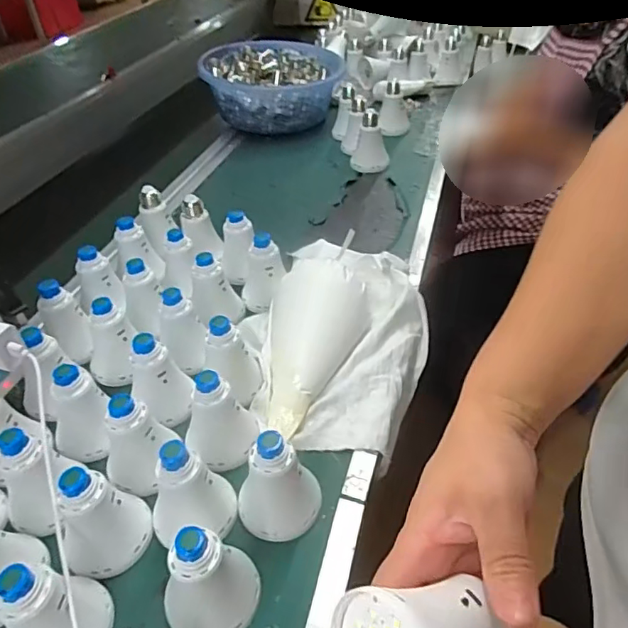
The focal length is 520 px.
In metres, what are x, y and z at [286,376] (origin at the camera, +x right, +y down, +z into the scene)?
(-0.026, 0.060, 0.498)

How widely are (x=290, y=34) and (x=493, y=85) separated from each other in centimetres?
91.7

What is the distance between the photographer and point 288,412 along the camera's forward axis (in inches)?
18.75

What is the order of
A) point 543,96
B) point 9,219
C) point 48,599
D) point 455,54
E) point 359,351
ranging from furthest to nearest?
point 455,54 → point 543,96 → point 9,219 → point 359,351 → point 48,599

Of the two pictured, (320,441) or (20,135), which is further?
(20,135)

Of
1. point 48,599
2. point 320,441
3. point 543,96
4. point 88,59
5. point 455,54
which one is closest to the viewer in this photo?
point 48,599

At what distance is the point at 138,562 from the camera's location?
15.43 inches

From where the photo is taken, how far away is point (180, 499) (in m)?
0.37

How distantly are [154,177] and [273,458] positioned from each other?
25.77 inches

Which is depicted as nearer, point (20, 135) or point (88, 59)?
point (20, 135)

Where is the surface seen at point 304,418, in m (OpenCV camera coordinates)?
(-0.009, 0.095, 0.474)

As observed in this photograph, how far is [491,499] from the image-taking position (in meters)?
0.24

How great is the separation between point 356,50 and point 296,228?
65.2cm

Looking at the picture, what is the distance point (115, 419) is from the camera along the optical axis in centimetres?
40.5

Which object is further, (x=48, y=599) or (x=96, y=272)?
(x=96, y=272)

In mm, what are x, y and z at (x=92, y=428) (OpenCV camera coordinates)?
(-194, 100, 458)

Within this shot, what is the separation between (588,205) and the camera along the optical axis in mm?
309

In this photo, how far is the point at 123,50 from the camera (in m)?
1.90

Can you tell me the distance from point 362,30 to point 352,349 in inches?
38.10

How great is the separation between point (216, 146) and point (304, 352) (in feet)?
1.97

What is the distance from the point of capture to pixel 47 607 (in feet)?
1.04

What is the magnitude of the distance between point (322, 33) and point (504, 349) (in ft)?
3.76

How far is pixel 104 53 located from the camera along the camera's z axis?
6.022ft
